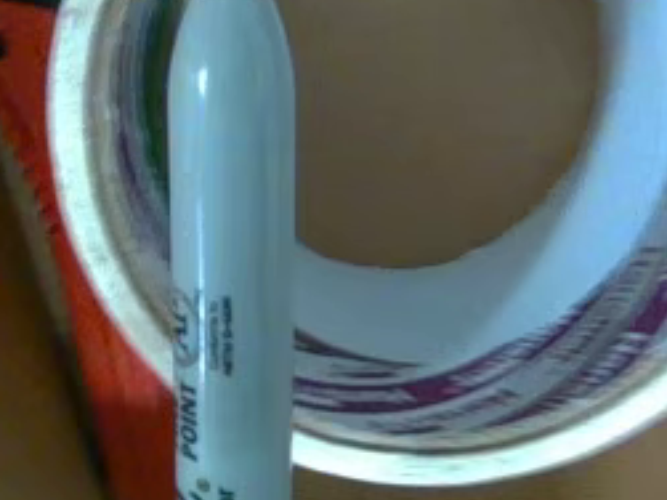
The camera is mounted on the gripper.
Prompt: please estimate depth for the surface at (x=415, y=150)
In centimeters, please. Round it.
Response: 18 cm

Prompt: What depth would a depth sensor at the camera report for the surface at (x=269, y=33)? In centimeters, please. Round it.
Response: 8 cm

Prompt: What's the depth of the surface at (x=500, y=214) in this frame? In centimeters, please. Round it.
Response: 18 cm

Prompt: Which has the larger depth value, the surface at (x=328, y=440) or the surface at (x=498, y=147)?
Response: the surface at (x=498, y=147)

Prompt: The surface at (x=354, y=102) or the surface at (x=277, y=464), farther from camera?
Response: the surface at (x=354, y=102)

